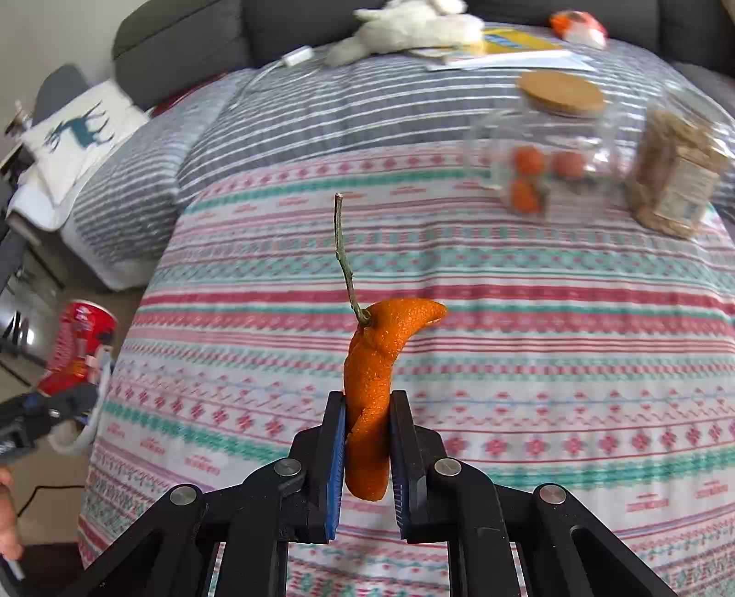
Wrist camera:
point [460, 309] distance from viewpoint:
26.5 cm.
farther from camera (point [165, 179] vs point [489, 463]):
Point [165, 179].
depth separation point [418, 434] to point [355, 109]:
31.3 cm.
spatial distance point [165, 179] to point [460, 309]:
55.7 cm.
